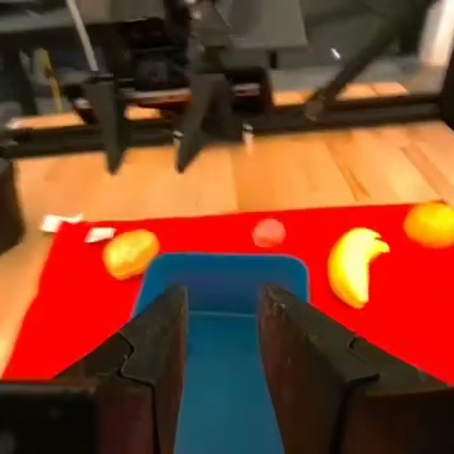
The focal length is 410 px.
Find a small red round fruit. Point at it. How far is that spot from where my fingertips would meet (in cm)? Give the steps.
Where the fingertips would meet: pixel (225, 303), depth: about 11.0 cm
Small red round fruit: pixel (269, 228), depth: about 42.9 cm
Forward = object depth - fingertip depth = 42.9 - 11.0 = 31.9 cm
Right of the fingertips: about 7.5 cm
Down from the fingertips: about -2.2 cm
Distance = sqrt(forward^2 + right^2 + down^2) = sqrt(31.9^2 + 7.5^2 + (-2.2)^2) = 32.8 cm
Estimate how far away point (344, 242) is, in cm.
38.2
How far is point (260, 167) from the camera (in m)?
0.565
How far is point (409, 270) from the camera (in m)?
0.382
